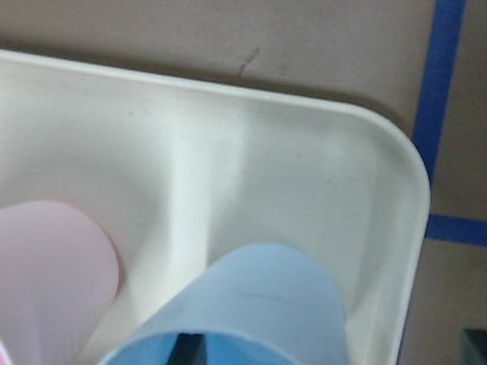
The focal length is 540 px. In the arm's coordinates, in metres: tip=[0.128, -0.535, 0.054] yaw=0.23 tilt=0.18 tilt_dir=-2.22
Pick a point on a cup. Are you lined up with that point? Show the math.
Cup: at (17, 282)
Where the gripper would land: (337, 347)
Error right in the image ≈ -0.092 m
Error up in the image ≈ 0.021 m
Image right, in the arm's axes = (cos(yaw), sin(yaw)) = (cos(0.23), sin(0.23)) = (0.974, 0.228)
Image up, in the arm's axes = (-sin(yaw), cos(yaw)) = (-0.228, 0.974)
Move = error right · image right + error up · image up = -0.092 · (0.974, 0.228) + 0.021 · (-0.228, 0.974) = (-0.094, -0.001) m
Target = tip + move = (0.128, -0.535) + (-0.094, -0.001) = (0.034, -0.536) m
Length of the move = √((-0.094)² + (-0.001)²) = 0.094 m
Lined up (within 0.02 m)? 0.094 ≥ 0.02, so no
